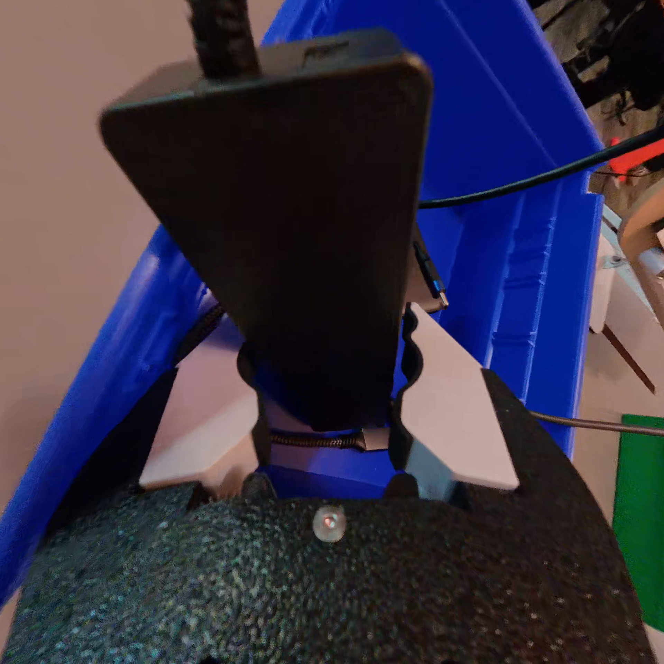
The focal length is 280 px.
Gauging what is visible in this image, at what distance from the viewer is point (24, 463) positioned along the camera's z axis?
0.121 m

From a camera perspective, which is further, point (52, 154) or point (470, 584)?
point (52, 154)

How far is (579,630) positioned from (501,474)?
0.082ft

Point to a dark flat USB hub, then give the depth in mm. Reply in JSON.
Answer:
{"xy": [273, 201], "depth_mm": 51}

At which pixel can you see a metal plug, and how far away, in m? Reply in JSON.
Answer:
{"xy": [374, 440], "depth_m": 0.196}

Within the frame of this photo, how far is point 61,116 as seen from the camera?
0.433ft

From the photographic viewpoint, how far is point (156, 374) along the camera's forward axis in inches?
3.46

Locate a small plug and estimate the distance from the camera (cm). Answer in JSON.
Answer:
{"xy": [440, 291], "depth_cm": 16.6}

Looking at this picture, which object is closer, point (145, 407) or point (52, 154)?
point (145, 407)

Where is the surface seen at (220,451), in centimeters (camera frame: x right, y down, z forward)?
(-2.6, 2.8, 6.5)

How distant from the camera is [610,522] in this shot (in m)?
0.436

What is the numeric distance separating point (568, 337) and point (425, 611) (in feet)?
0.629

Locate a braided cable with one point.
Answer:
[219,32]

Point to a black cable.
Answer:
(540, 178)

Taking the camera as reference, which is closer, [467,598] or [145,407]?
[467,598]

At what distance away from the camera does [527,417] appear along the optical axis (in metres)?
0.075

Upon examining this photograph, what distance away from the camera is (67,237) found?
132mm

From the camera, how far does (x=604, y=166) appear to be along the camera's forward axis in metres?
2.436

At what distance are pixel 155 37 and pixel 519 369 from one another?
0.956ft

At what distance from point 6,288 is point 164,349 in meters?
0.096

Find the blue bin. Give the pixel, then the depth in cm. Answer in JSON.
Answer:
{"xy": [521, 251], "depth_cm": 21.9}

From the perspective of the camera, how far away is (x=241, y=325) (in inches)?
3.20

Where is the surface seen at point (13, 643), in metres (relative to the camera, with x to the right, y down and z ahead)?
(-0.046, 0.045, 0.041)
